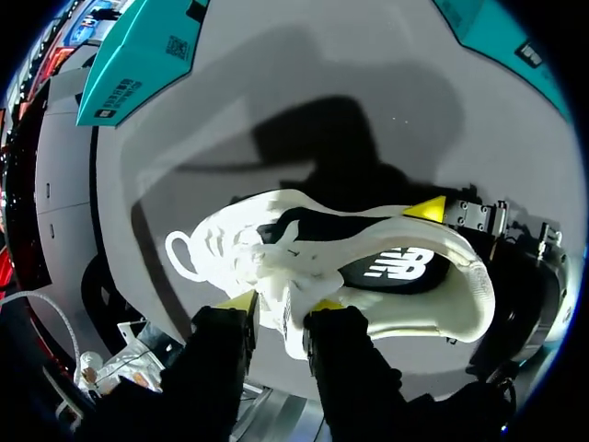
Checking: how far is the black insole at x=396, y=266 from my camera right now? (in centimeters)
Roughly 14.3 cm.
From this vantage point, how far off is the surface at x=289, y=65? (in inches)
I'd estimate 6.8 in.
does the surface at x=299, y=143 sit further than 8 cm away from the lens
yes
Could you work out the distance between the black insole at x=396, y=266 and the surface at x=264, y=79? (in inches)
9.6 in
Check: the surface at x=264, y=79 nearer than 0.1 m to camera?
no
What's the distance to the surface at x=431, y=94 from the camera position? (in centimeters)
It's roughly 12.8 cm from the lens.
